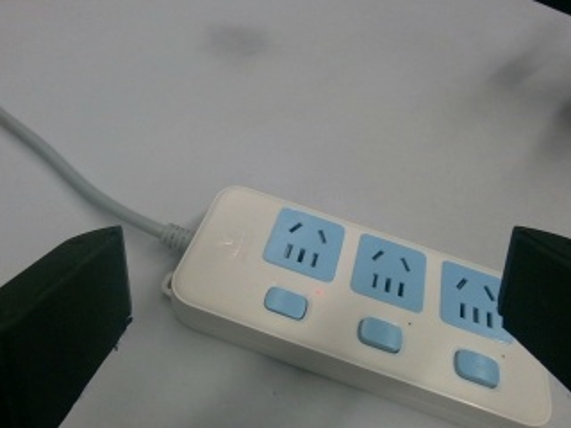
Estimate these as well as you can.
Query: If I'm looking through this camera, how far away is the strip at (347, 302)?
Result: 172 millimeters
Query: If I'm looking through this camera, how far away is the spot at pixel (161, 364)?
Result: 173 millimeters
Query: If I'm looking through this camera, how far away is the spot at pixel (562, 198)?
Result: 282 millimeters
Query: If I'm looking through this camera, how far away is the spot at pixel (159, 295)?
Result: 192 millimeters
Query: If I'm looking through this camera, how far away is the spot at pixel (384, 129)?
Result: 296 millimeters
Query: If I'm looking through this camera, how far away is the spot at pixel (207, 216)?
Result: 190 millimeters
